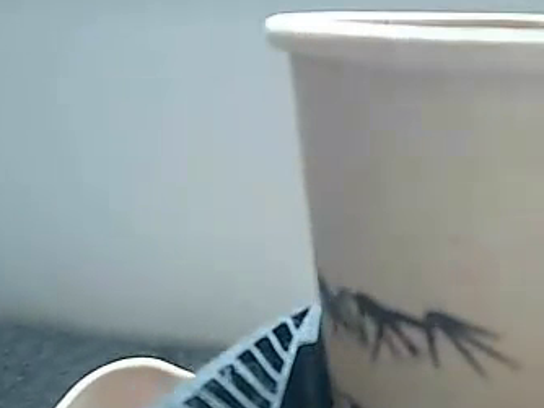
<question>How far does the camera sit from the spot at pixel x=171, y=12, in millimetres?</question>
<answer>344 millimetres</answer>
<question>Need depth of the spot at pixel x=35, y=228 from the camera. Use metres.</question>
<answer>0.453 metres</answer>
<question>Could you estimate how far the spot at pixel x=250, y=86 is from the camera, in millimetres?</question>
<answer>353 millimetres</answer>
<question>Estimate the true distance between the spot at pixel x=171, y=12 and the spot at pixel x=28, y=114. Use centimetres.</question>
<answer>11.2 centimetres</answer>
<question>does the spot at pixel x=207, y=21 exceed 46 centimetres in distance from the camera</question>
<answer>no</answer>
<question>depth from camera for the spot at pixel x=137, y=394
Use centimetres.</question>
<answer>21.7 centimetres</answer>
